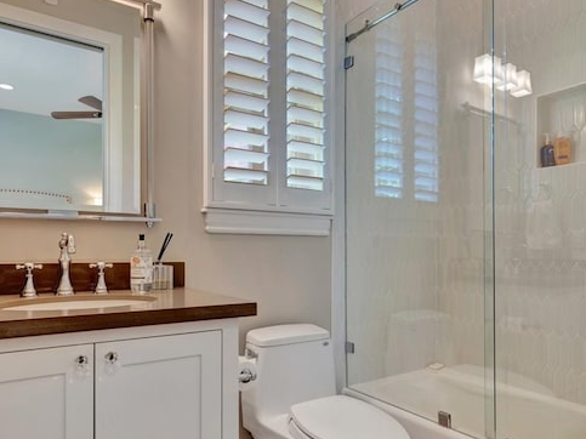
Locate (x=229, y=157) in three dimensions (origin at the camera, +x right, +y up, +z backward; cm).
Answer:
(-27, 26, -183)

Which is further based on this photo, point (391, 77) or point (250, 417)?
point (391, 77)

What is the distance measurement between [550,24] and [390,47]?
732 millimetres

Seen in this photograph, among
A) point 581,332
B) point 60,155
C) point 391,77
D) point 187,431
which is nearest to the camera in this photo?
point 187,431

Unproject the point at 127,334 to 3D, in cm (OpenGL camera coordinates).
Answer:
(-40, -28, -104)

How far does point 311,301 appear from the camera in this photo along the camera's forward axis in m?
2.10

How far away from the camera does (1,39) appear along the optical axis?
1.44m

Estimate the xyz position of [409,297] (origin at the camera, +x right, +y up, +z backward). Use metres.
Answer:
(0.59, -0.40, -2.22)

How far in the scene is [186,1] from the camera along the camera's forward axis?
1.81 metres

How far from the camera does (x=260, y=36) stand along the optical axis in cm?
194

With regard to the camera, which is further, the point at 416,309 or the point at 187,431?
the point at 416,309

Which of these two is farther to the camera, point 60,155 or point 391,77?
point 391,77

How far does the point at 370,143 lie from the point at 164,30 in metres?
1.10

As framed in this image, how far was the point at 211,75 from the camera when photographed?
1800 mm

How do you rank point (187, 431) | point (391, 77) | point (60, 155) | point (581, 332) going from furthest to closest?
point (391, 77) → point (581, 332) → point (60, 155) → point (187, 431)

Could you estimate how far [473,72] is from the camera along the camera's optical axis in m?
2.19

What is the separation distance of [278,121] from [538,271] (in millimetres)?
1379

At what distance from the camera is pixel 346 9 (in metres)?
2.32

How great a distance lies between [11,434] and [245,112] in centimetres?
141

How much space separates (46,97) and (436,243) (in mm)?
1819

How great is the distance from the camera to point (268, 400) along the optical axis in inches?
65.2

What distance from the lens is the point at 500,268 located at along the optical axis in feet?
6.90

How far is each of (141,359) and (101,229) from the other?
2.23 ft
